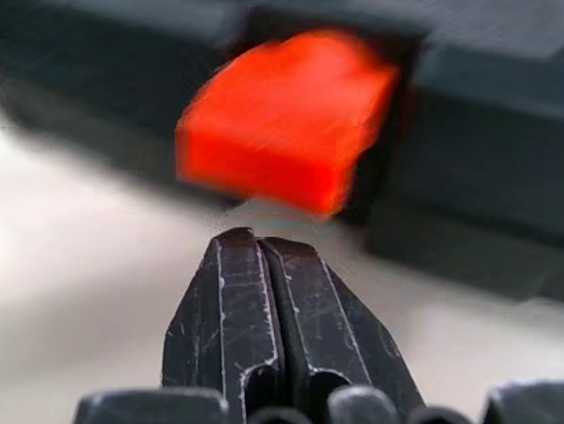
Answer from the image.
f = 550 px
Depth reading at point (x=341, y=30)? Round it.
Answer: 11 cm.
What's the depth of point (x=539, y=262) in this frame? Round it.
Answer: 12 cm.
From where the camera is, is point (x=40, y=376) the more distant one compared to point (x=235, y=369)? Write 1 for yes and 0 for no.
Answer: 1
